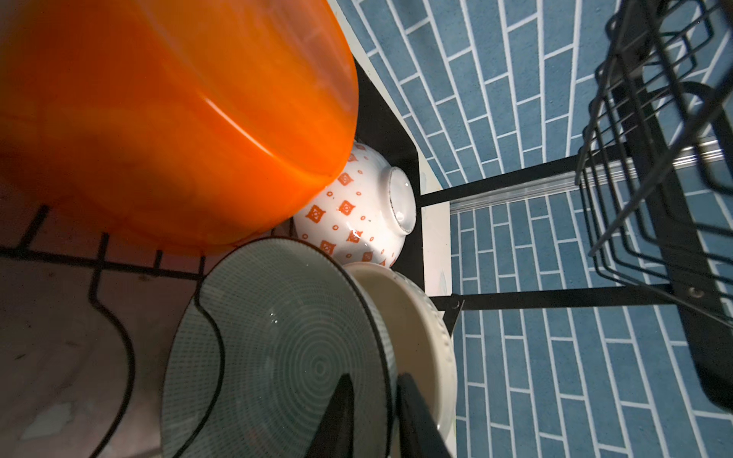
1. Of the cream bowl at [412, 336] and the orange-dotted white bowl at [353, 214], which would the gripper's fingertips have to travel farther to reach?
The orange-dotted white bowl
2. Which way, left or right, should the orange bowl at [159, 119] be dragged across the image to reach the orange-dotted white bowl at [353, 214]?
Right
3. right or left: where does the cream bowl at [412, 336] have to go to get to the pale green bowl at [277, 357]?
Left
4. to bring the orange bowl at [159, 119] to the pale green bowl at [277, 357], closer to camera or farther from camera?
Farther
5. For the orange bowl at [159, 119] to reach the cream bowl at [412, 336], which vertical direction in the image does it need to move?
Down
